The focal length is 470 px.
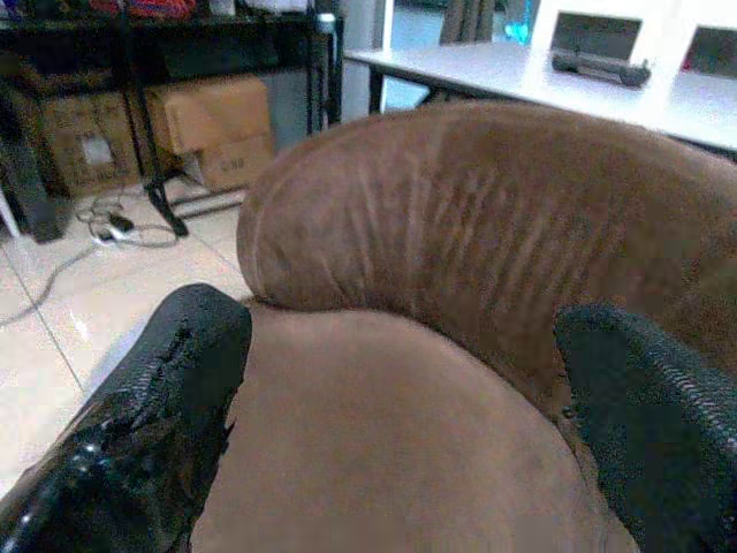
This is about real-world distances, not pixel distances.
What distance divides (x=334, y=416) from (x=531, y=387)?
285 millimetres

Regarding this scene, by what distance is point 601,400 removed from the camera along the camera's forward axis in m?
0.090

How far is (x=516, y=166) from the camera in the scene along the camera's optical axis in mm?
676

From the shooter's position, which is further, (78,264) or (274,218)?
(78,264)

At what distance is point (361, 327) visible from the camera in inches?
30.56

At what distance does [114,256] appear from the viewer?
1584 millimetres

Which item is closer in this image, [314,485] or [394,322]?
[314,485]

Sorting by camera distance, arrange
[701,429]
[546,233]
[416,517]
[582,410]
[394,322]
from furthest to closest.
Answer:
[394,322], [546,233], [416,517], [582,410], [701,429]

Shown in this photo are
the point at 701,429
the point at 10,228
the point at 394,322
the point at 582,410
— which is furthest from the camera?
the point at 10,228

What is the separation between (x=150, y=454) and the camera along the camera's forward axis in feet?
0.223

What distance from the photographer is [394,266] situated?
77.9 centimetres

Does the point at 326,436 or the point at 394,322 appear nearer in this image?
the point at 326,436

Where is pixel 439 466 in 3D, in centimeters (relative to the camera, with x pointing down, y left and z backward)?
(23.0, -8.4, -55.4)

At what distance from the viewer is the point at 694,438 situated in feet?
0.213

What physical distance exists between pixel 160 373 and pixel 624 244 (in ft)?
1.986

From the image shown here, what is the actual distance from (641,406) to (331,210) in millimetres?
693

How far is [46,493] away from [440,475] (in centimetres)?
53.7

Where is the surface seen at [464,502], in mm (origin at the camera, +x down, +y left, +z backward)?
(257, -107, -520)

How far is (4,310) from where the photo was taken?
134.0 cm

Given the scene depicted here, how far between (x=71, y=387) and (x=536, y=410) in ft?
3.495

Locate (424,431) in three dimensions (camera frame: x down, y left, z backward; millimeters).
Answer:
(202, -70, -594)

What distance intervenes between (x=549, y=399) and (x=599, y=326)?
0.610 metres

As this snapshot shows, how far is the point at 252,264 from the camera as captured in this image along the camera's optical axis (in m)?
0.773
